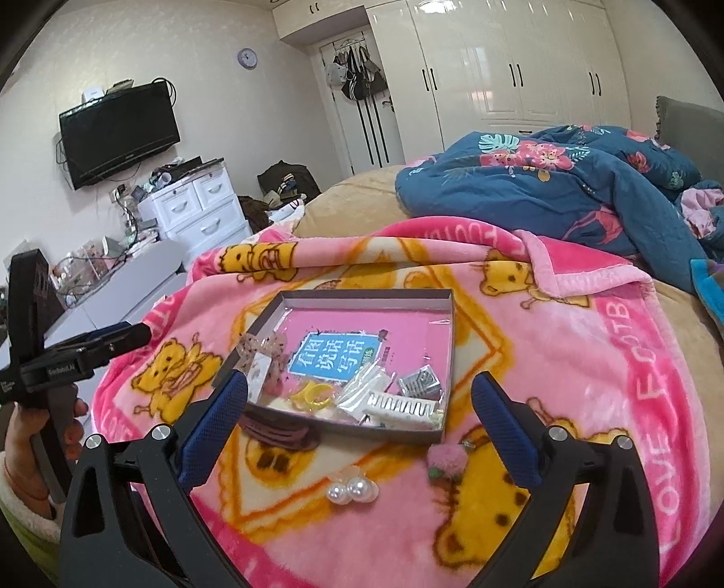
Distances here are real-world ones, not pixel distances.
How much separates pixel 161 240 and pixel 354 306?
1.33 meters

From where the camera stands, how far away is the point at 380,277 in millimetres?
523

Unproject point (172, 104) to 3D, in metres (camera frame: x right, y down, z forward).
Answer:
(-1.262, -1.277, 1.204)

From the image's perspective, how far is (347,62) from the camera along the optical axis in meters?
2.38

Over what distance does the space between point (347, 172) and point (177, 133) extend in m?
2.41

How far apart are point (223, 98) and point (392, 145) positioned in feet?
6.43

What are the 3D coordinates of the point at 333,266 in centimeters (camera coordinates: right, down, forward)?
(-6.1, -5.9, 59.7)

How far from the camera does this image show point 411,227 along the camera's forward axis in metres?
0.56

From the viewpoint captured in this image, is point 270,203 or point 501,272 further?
point 270,203

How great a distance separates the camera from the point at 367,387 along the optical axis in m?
0.31

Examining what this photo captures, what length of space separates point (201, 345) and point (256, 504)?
34.4cm

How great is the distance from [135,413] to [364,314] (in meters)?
0.45

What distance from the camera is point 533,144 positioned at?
0.47m

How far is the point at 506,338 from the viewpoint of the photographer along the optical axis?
1.095 feet

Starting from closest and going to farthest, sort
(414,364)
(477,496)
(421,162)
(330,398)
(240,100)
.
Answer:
(477,496)
(330,398)
(414,364)
(421,162)
(240,100)

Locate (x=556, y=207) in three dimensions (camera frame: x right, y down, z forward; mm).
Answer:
(395, -177, 443)

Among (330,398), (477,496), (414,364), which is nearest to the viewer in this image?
(477,496)

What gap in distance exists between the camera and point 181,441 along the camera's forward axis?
0.203 feet

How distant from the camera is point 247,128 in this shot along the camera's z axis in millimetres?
1915

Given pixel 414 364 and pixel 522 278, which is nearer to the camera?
pixel 414 364

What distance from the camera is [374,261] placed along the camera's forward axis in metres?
0.54

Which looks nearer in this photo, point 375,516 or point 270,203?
point 375,516

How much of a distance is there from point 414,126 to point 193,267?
7.841 feet
